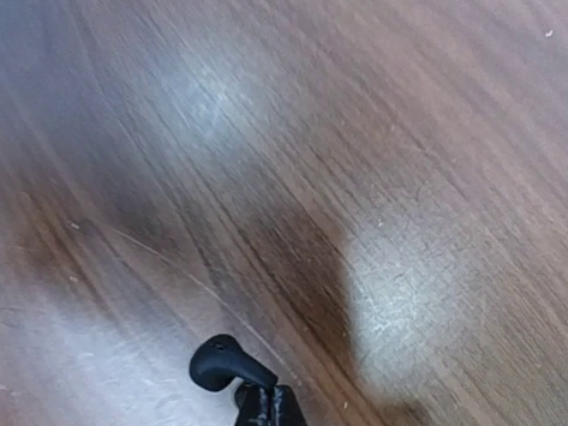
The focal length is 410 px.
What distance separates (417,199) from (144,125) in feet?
0.375

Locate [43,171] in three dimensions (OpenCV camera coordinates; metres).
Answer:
(-0.113, -0.018, 0.168)

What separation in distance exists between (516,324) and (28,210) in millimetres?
212

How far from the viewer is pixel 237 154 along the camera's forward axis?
0.155 metres

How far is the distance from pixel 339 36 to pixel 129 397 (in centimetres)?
17.1

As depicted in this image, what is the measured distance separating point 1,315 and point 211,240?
0.375ft

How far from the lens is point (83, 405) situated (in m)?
0.145

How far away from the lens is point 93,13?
182mm

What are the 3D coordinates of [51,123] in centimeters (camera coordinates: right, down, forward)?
(-11.3, -4.3, 17.2)

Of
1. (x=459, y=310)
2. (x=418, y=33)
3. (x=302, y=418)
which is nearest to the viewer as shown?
(x=302, y=418)

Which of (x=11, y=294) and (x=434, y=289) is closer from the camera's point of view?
(x=434, y=289)

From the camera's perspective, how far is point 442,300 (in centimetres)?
13.5

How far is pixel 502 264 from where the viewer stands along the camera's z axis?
134 millimetres

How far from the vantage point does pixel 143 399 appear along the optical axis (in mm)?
142

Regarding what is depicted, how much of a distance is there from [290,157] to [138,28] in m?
0.102

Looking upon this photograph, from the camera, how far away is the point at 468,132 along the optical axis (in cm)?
14.4

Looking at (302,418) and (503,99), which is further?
(503,99)

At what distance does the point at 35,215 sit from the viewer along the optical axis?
16.4cm

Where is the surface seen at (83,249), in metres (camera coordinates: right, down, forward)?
(-0.084, 0.016, 0.157)

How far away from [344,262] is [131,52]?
0.135m

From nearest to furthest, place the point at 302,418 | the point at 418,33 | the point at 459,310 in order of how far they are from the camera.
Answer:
the point at 302,418
the point at 459,310
the point at 418,33

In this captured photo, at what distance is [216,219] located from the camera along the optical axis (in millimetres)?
152
